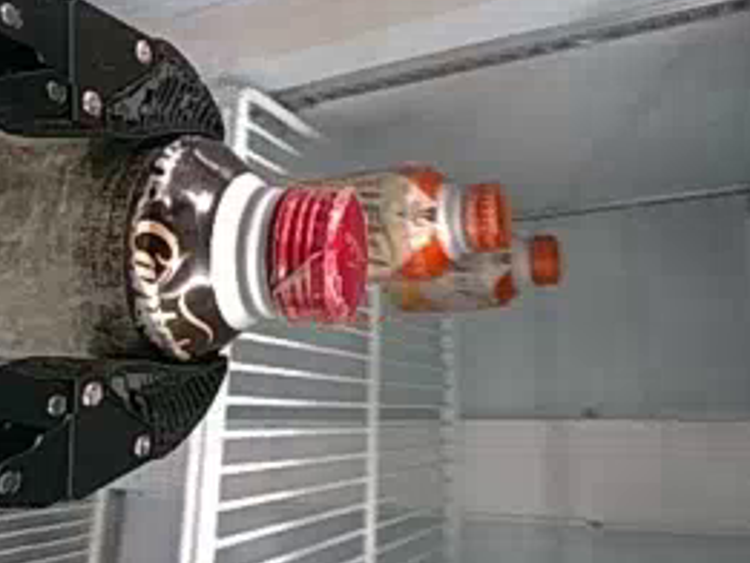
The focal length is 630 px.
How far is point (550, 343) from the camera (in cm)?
59.0
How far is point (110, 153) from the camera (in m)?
0.149
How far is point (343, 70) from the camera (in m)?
0.354
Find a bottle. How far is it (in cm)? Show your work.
Location: (484, 282)
Endpoints: (396, 308), (558, 259)
Size in pixels = √((558 − 396)² + (308 − 259)²) = 169 px
Physical size ≈ 12.8 cm
Distance = focal length × physical size / size in pixels = 630 × 12.8 / 169 = 47.7 cm
